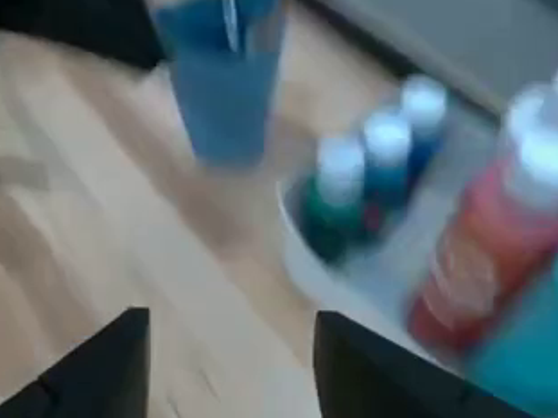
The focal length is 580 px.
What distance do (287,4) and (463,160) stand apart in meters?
0.269

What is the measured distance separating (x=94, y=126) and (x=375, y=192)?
0.255 m

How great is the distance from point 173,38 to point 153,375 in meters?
0.231

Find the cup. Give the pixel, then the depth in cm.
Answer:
(219, 70), 36.5 cm

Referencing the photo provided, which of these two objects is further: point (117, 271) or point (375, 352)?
point (117, 271)

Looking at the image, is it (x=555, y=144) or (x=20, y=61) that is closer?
(x=555, y=144)

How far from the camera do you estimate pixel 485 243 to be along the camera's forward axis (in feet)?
0.935

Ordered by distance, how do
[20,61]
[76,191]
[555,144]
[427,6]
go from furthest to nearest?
1. [427,6]
2. [20,61]
3. [76,191]
4. [555,144]

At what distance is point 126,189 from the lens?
0.452 m

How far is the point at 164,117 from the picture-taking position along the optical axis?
1.636 feet

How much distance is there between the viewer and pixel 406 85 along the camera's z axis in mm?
520

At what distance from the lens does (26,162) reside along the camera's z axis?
464 millimetres

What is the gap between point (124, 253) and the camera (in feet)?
1.369

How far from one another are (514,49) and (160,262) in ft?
5.852

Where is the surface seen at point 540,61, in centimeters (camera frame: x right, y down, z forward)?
(76.1, -43.3, 190.1)

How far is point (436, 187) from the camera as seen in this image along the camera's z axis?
44.7cm

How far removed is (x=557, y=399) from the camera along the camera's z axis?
300mm

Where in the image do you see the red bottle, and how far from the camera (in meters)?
(494, 250), 0.283 meters

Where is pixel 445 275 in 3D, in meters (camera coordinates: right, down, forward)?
(0.085, 0.035, 0.322)
